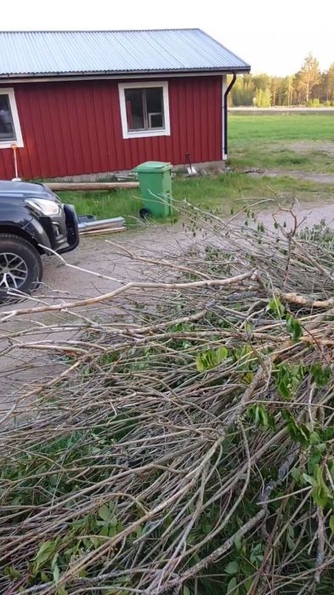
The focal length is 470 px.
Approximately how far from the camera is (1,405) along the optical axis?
11.5 feet

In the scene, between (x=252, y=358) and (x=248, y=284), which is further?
(x=248, y=284)

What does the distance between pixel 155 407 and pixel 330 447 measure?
915mm

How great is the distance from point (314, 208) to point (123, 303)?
7.66m

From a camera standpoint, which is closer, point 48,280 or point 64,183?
point 48,280

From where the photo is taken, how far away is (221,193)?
1123cm

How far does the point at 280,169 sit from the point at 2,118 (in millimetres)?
8155

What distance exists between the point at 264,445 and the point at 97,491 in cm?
80

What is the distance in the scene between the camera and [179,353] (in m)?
2.36

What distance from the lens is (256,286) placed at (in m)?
2.64

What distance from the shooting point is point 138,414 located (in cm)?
259

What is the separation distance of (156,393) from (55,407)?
0.62 m

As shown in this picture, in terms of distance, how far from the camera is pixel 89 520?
6.43 ft

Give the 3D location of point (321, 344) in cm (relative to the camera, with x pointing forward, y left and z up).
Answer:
(208, -68, -21)

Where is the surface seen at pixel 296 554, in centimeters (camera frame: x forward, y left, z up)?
(194, -53, -106)

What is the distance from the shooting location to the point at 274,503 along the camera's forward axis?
2.04 meters

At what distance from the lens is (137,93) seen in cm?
1290

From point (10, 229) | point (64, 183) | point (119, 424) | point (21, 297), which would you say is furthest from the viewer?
point (64, 183)

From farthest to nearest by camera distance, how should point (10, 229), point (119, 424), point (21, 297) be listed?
point (10, 229) > point (119, 424) > point (21, 297)

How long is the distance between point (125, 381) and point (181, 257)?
1.48 metres

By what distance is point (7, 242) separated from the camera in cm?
528

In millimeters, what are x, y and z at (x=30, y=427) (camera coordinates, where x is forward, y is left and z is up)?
(2656, 773, -732)

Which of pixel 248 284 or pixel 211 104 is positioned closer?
pixel 248 284
